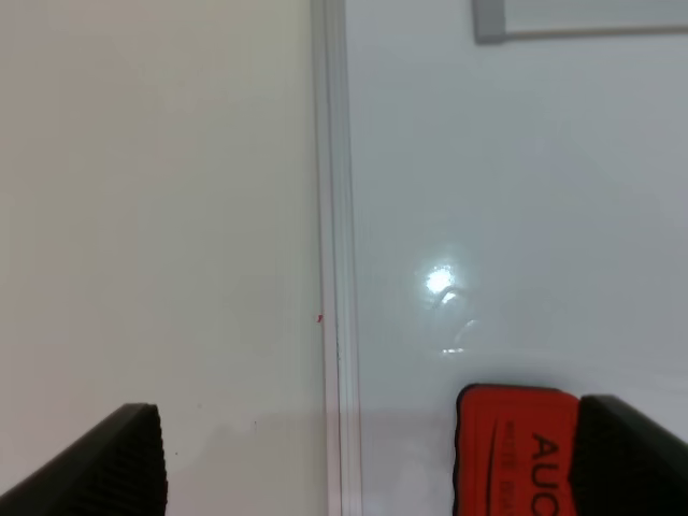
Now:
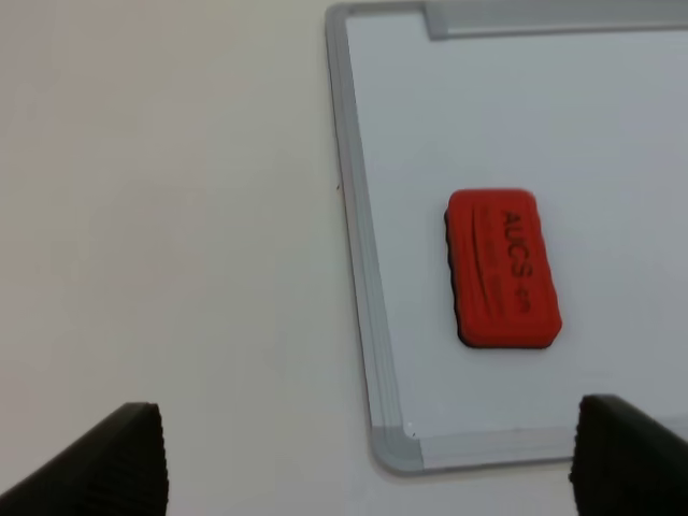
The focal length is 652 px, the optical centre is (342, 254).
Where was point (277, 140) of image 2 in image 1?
[231, 248]
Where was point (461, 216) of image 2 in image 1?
[478, 434]
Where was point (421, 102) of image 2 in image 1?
[446, 186]
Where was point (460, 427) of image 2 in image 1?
out of view
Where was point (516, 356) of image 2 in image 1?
out of view
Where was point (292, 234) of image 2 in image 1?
[244, 422]
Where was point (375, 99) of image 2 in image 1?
[378, 177]
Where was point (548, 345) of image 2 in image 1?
out of view
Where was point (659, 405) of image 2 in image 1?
out of view
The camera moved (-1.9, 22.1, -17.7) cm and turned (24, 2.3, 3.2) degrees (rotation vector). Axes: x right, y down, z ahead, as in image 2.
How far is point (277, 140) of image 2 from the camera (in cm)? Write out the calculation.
Match in image 1: (231, 248)
Lens distortion: small
Corrected for the turn = (231, 248) rotated by (-24, -2.3, -3.2) degrees = (200, 546)
Disparity in y = 546 − 140 = 406 px
Pixels from centre = 546 − 254 = 292 px
Depth = (focal length × move down − pixels from centre × move ahead) / disparity = (652 × 22.1 − 292 × (-17.7)) / 406 = (14409.2 − (-5168.4)) / 406 = 19577.6 / 406 = 48.2 cm
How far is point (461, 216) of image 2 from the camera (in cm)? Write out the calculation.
Match in image 1: (478, 434)
Lens distortion: small
Corrected for the turn = (478, 434) rotated by (-24, -2.3, -3.2) degrees = (501, 776)
Disparity in y = 776 − 216 = 560 px
Pixels from centre = 776 − 254 = 522 px
Depth = (focal length × move down − pixels from centre × move ahead) / disparity = (652 × 22.1 − 522 × (-17.7)) / 560 = (14409.2 − (-9239.4)) / 560 = 23648.6 / 560 = 42.2 cm
